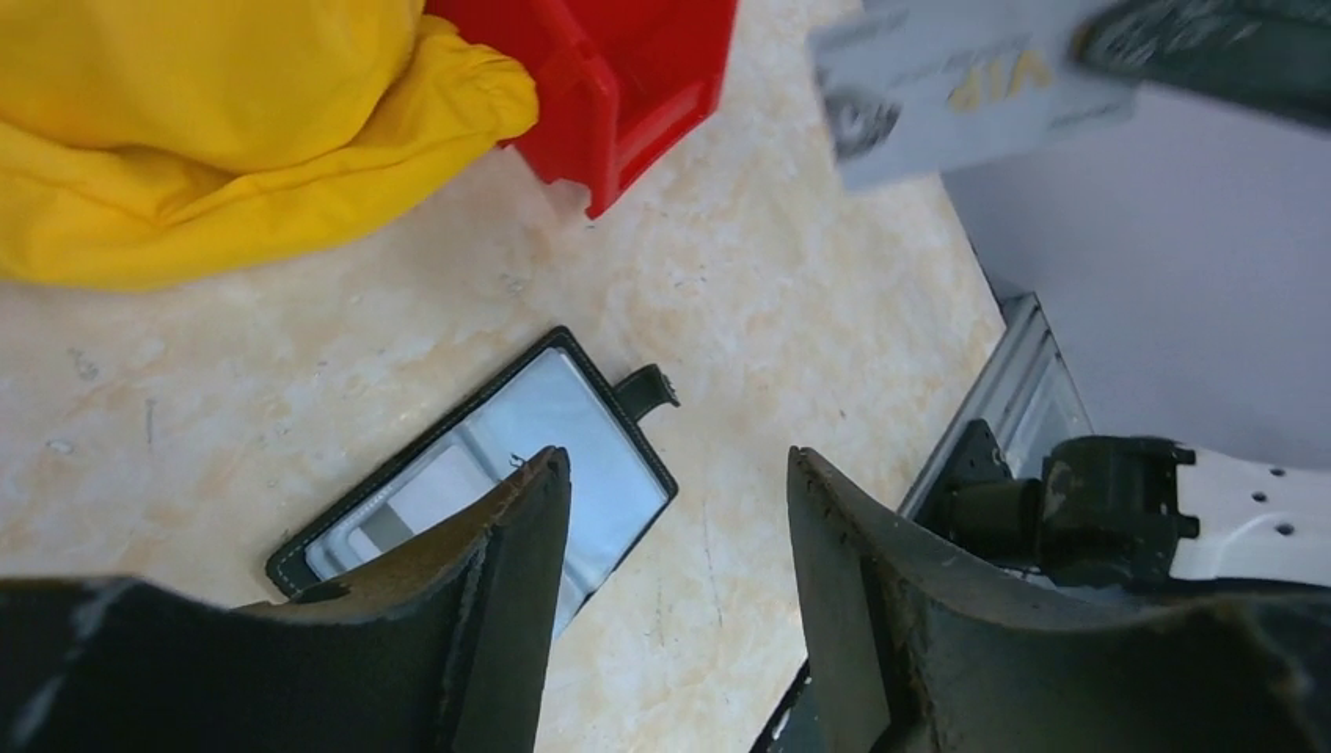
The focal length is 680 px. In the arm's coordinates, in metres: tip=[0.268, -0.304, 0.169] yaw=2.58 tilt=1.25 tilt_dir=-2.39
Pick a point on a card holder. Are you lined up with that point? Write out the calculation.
Card holder: pixel (534, 416)
Where the gripper would land if it went straight down: (435, 515)
Gap right in the picture: about 0.036 m
Gap up in the picture: about 0.044 m
Picture right, in the arm's axes = (cos(yaw), sin(yaw)) = (cos(2.58), sin(2.58)) = (-0.846, 0.533)
Picture up, in the arm's axes = (-sin(yaw), cos(yaw)) = (-0.533, -0.846)
Move = gap right * picture right + gap up * picture up = 0.036 * (-0.846, 0.533) + 0.044 * (-0.533, -0.846) = (-0.054, -0.018) m
Target = tip + move = (0.268, -0.304) + (-0.054, -0.018) = (0.214, -0.322) m
Length of the move = sqrt((-0.054)^2 + (-0.018)^2) = 0.057 m
Lined up (within 0.02 m)? 0.057 >= 0.02, so no
